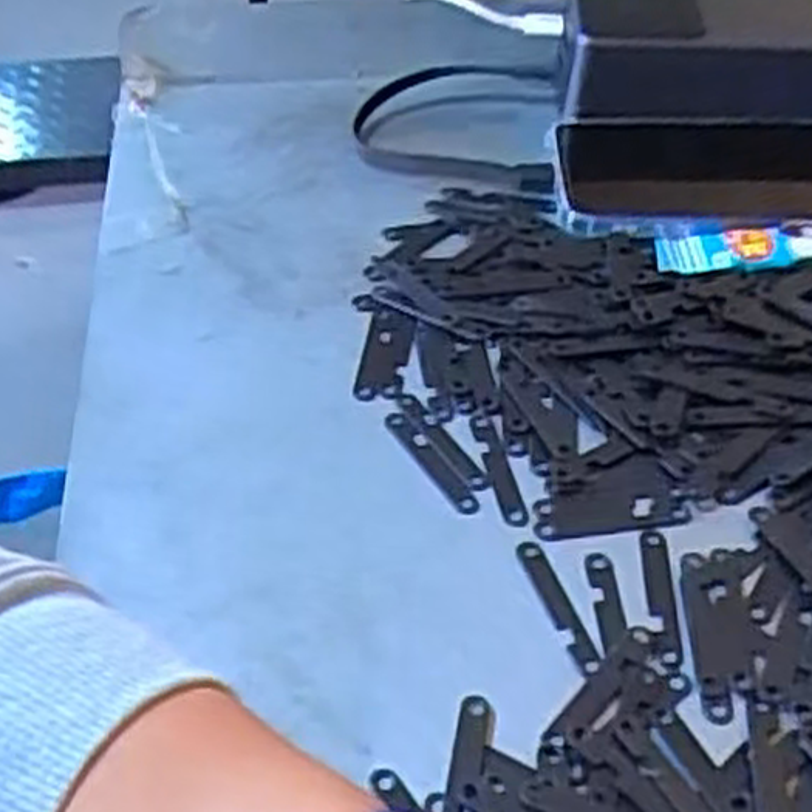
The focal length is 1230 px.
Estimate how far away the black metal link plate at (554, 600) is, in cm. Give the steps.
Edge pixels: (522, 543), (593, 670)
Actual span ≈ 4.5 cm
Span in the image = √((593 − 522)² + (670 − 543)²) = 145 px
Distance from the camera = focal length × actual span ÷ span in the image = 1230 × 4.5 ÷ 145 = 38.2 cm
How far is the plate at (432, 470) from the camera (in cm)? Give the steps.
Edge pixels: (392, 413), (475, 513)
Actual span ≈ 4.5 cm
Span in the image = √((475 − 392)² + (513 − 413)²) = 130 px
Distance from the camera = focal length × actual span ÷ span in the image = 1230 × 4.5 ÷ 130 = 42.6 cm
